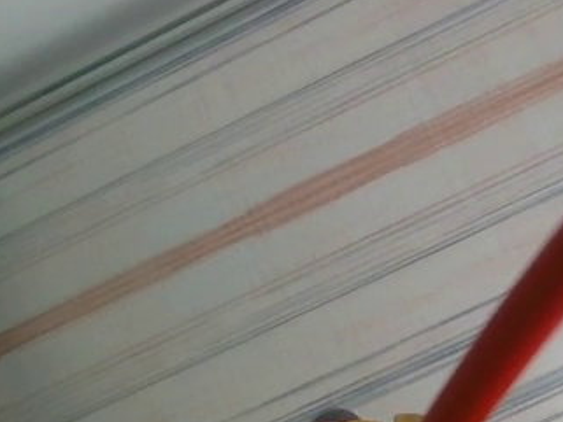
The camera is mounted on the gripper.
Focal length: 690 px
From the lens, pixel (27,365) is about thirty-four inches away.
From the lens, pixel (423,372) is about twenty-nine inches away.
From the lens, pixel (204,95) is about thirty-three inches away.
From the lens, pixel (86,83) is about thirty-four inches away.
From the lens, pixel (381,323) is about thirty inches away.
From the lens, pixel (491,44) is about thirty inches away.
From where the picture was taken, pixel (37,242) is about thirty-five inches away.
Pixel (204,95) lies at a distance from pixel (27,365) of about fifteen inches.
